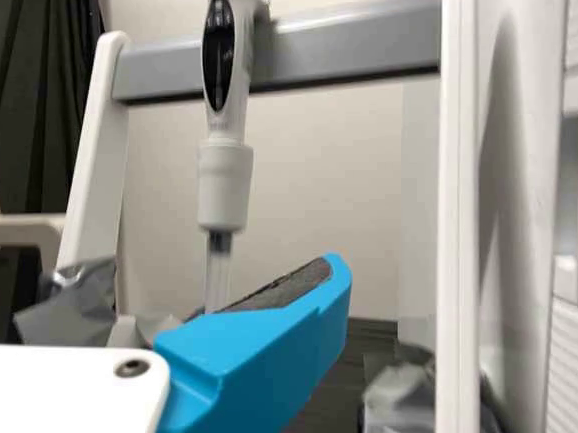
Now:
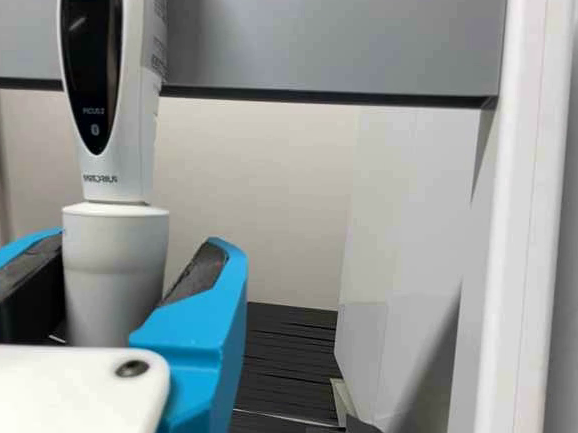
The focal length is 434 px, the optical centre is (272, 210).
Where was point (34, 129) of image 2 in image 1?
[145, 185]
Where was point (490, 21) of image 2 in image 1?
[432, 26]
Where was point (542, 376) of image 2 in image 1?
[470, 209]
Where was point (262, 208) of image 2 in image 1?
[332, 239]
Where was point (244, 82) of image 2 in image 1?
[297, 77]
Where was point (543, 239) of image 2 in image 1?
[464, 133]
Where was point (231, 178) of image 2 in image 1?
[304, 214]
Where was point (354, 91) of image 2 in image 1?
[358, 73]
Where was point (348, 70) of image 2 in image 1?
[354, 62]
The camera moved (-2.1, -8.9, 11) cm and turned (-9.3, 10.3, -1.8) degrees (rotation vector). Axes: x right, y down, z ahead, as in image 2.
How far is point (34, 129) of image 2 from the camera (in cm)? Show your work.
In image 1: (145, 185)
Lens distortion: small
Corrected for the turn = (145, 185) rotated by (9.3, -10.3, 1.8) degrees = (52, 102)
Shift in y = 102 − 129 = -27 px
Pixels from centre = 102 − 210 = -108 px
Depth = (focal length × move down − pixels from centre × move ahead) ÷ shift = (434 × (-8.9) − (-108) × 11) ÷ (-27) = (-3862.6 − (-1188)) ÷ (-27) = -2674.6 ÷ (-27) = 99.1 cm
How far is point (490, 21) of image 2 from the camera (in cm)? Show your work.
In image 1: (432, 26)
Lens distortion: small
Corrected for the turn = (432, 26) rotated by (9.3, -10.3, 1.8) degrees = (364, -47)
Shift in x = 364 − 490 = -126 px
Pixels from centre = 364 − 272 = 92 px
Depth = (focal length × move right − pixels from centre × move ahead) ÷ shift = (434 × (-2.1) − 92 × 11) ÷ (-126) = (-911.4 − 1012) ÷ (-126) = -1923.4 ÷ (-126) = 15.3 cm
